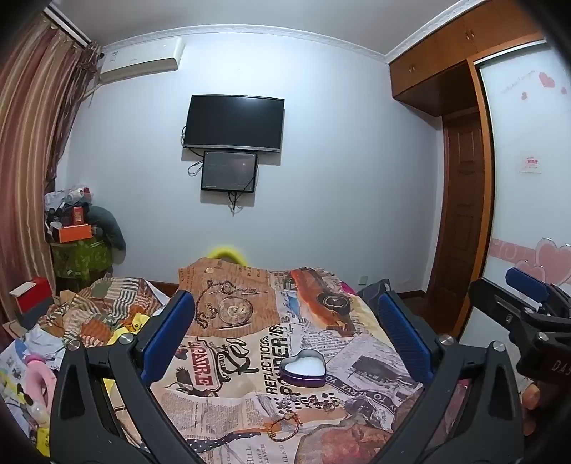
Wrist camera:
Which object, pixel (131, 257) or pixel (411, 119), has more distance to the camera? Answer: Pixel (411, 119)
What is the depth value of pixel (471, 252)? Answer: 4.7 ft
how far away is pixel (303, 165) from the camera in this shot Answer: 5.4 ft
